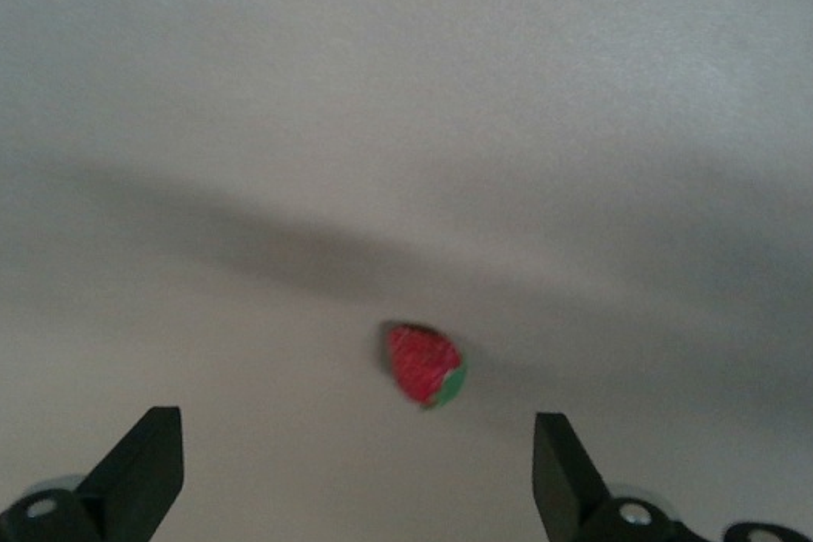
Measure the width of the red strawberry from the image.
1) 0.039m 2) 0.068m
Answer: 1)
